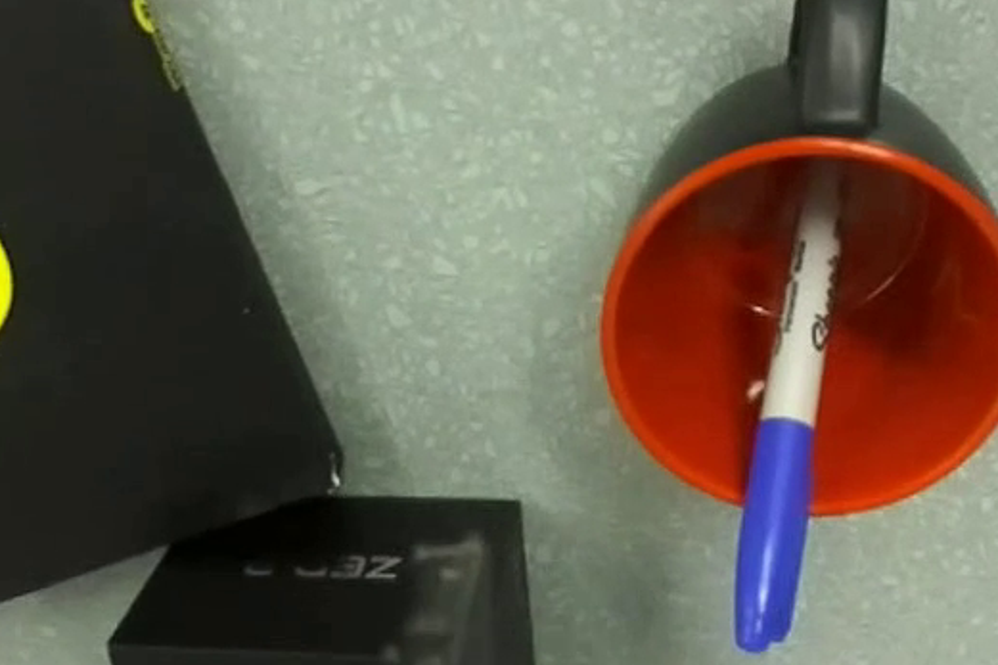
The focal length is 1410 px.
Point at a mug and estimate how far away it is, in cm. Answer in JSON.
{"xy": [922, 328], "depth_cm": 35.1}
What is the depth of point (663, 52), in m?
0.354
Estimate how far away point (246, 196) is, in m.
0.387
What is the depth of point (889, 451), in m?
0.329
